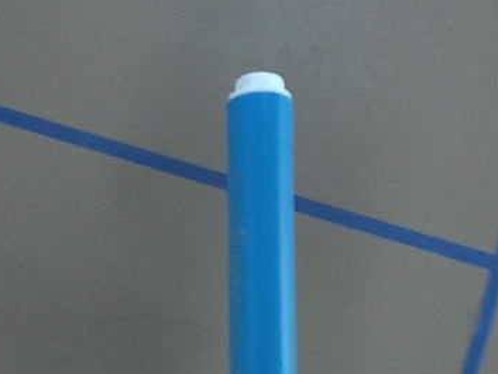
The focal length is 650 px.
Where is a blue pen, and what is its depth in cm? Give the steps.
Position in the image: (261, 191)
Opposite edges: (231, 317), (296, 316)
Apparent size = sqrt((296 - 231)^2 + (317 - 316)^2) = 65 px
True size ≈ 1.5 cm
Distance = focal length * true size / apparent size = 650 * 1.5 / 65 = 15.0 cm
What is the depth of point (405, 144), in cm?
41.0
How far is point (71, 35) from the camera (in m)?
0.410
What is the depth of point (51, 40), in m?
0.409
